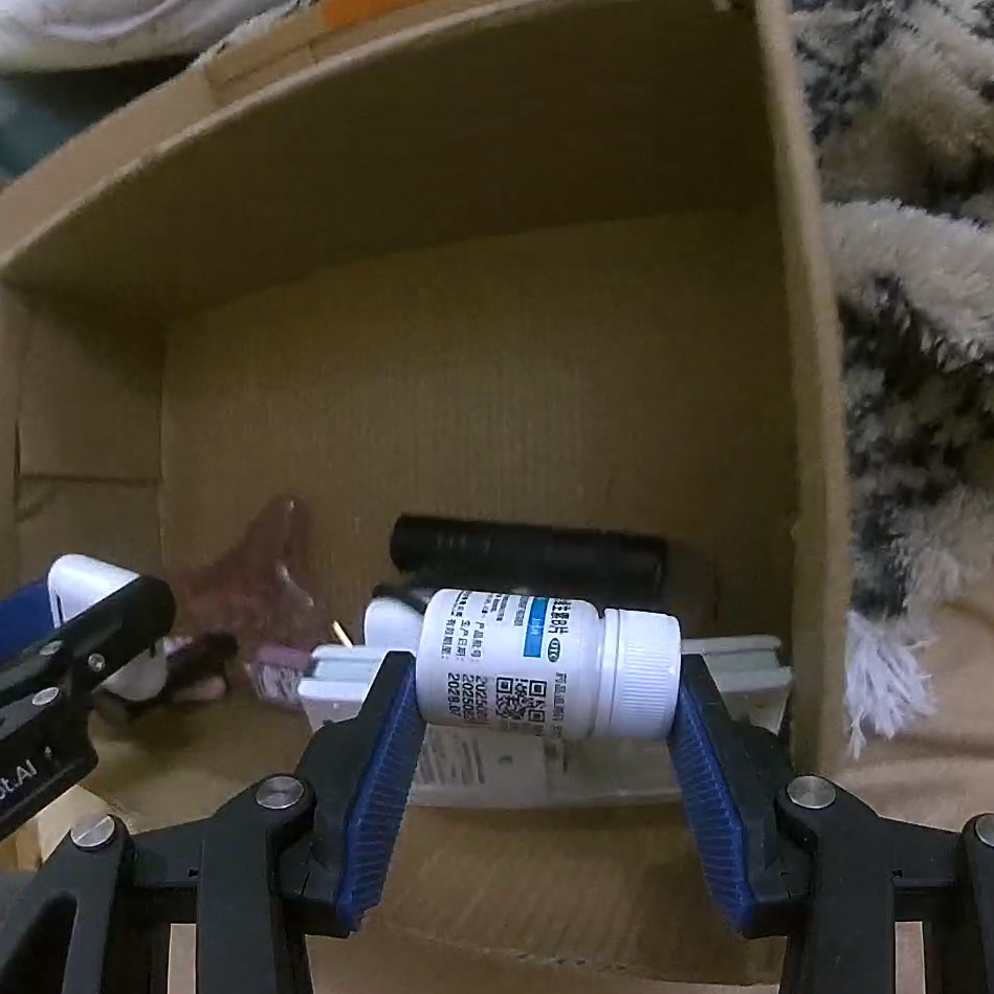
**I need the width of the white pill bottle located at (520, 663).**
Probably around 1.0 in.

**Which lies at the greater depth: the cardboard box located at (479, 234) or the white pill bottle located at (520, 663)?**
Looks like the cardboard box.

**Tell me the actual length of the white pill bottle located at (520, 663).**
I'd put the white pill bottle located at (520, 663) at 1.8 in.

